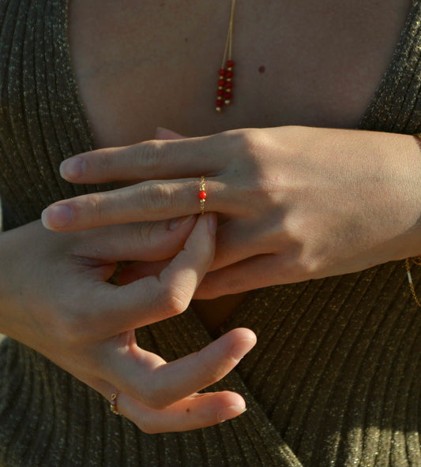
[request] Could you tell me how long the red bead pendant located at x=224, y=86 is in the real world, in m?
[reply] roughly 0.024 m
